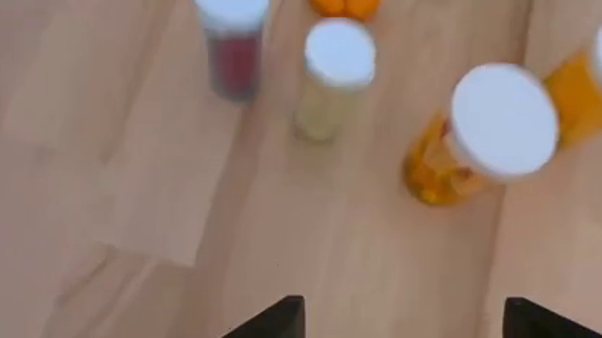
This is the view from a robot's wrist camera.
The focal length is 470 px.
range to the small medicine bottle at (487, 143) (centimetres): 17.5
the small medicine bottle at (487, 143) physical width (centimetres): 4.0
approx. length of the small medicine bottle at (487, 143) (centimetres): 7.3
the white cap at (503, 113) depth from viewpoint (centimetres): 17.9
